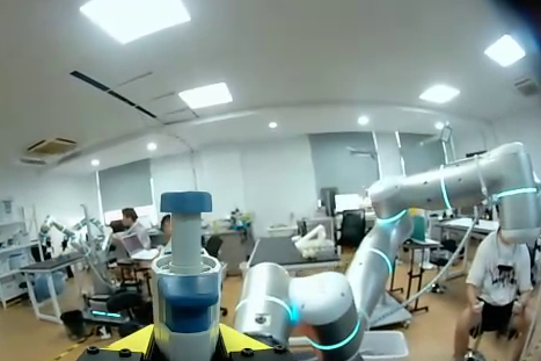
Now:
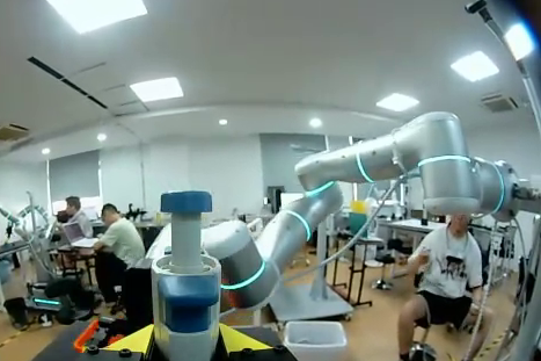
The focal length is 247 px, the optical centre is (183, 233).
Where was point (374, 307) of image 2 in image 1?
[430, 312]
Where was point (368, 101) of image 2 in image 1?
[411, 95]
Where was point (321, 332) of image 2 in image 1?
[383, 342]
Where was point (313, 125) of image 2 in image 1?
[361, 123]
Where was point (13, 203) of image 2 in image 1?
[66, 216]
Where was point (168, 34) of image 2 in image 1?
[214, 39]
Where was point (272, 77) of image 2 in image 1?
[319, 77]
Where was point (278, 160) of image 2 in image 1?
[330, 161]
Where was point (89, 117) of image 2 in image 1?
[138, 127]
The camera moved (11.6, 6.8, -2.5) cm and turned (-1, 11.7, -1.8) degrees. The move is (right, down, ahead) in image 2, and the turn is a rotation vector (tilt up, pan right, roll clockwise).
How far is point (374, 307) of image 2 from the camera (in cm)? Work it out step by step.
Same point in image 1: (430, 312)
Lens distortion: too large to triangulate
Estimated depth ≈ 195.5 cm
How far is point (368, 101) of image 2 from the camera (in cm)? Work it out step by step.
Same point in image 1: (411, 95)
Lens distortion: too large to triangulate
Estimated depth ≈ 260.2 cm
